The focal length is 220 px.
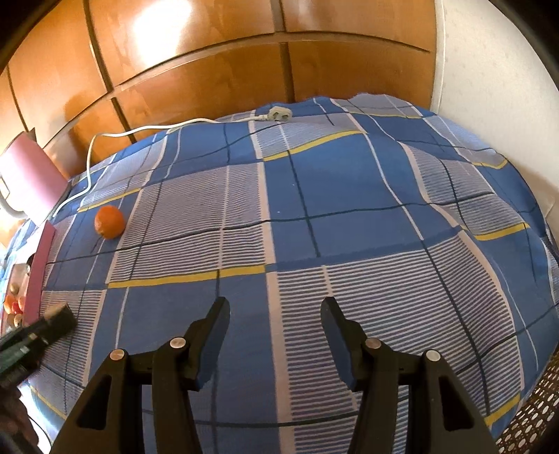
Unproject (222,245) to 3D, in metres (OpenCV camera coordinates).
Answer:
(-0.044, 0.002, 0.179)

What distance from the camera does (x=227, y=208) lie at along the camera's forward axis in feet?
0.683

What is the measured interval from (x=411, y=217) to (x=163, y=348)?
20.9cm

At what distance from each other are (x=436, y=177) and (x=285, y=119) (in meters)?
0.234

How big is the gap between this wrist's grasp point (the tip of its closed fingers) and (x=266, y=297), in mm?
17

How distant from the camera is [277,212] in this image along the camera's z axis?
0.194 meters

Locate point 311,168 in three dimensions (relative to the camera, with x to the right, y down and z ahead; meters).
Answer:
(0.041, -0.085, 0.229)

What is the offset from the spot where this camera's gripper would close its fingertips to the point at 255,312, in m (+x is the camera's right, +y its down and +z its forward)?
(-0.014, 0.010, 0.010)

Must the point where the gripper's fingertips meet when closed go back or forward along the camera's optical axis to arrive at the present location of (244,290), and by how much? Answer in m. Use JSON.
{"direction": "forward", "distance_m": 0.021}

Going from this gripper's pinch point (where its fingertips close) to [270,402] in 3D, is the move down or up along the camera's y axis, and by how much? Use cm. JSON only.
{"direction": "down", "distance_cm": 5.3}

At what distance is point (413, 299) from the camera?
0.126 metres

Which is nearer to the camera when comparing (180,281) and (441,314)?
(441,314)

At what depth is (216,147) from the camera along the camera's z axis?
28.5cm

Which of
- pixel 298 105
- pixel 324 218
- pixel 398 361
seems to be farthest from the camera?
pixel 298 105

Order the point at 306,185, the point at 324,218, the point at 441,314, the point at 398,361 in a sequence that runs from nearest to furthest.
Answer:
the point at 398,361
the point at 441,314
the point at 324,218
the point at 306,185

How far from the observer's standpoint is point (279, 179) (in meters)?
0.225

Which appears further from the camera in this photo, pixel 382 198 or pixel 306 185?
pixel 306 185

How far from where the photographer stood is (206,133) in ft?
0.965

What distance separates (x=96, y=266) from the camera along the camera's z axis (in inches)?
7.35

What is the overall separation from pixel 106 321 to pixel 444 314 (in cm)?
27.8

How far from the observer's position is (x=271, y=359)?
117 mm

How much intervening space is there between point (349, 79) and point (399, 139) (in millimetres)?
220

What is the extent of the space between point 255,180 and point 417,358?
0.217 meters

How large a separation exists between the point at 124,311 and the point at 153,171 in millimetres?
225

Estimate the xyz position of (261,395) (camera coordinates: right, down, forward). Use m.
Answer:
(-0.007, 0.088, 0.101)

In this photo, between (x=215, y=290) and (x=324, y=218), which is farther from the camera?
(x=324, y=218)

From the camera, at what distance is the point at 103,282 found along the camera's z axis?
0.172 metres
